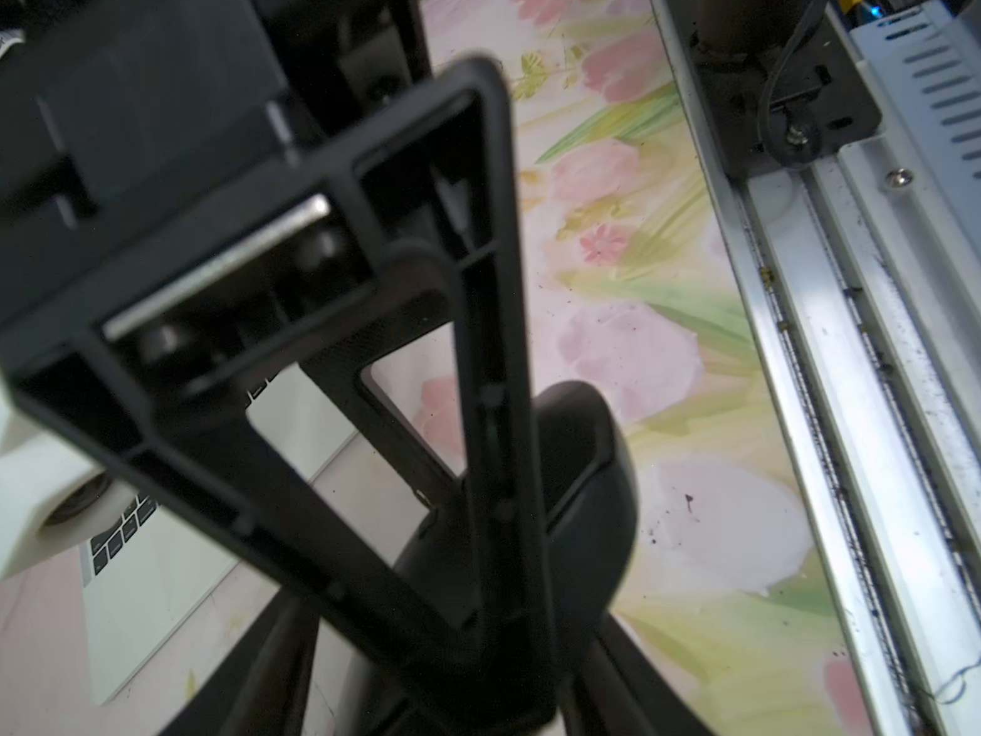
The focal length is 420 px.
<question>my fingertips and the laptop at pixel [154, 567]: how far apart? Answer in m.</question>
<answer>0.352</answer>
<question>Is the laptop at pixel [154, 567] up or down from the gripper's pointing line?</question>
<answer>down</answer>
